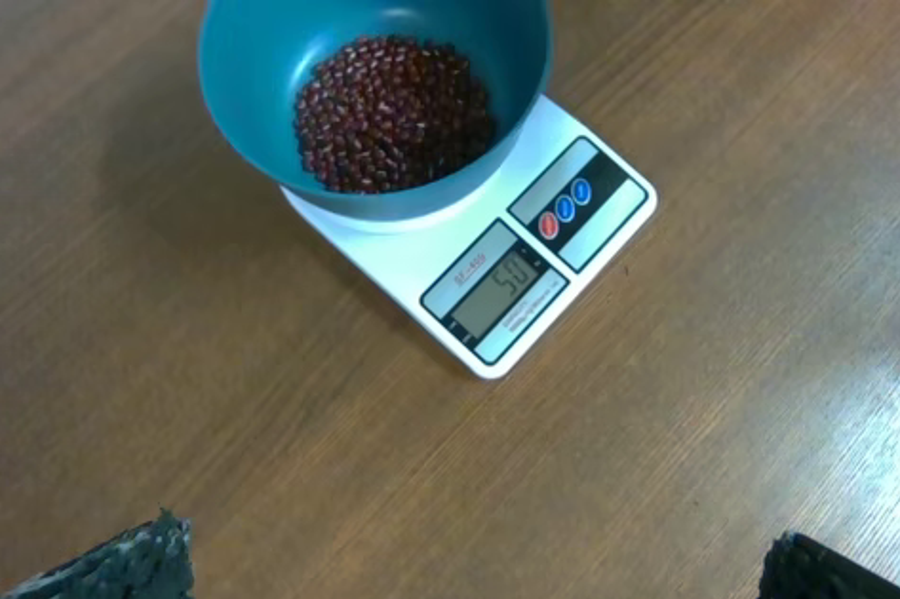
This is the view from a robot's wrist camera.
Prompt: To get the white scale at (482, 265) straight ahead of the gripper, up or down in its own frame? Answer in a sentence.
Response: Go down.

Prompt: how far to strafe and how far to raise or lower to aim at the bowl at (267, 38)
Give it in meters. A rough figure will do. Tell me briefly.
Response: Roughly 0.12 m left and 0.07 m up.

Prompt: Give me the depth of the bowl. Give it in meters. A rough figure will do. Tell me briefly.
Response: 0.33 m.

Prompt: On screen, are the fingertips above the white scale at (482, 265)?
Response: No.

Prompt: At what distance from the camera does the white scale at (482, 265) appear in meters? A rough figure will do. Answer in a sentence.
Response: I'd say 0.35 m.

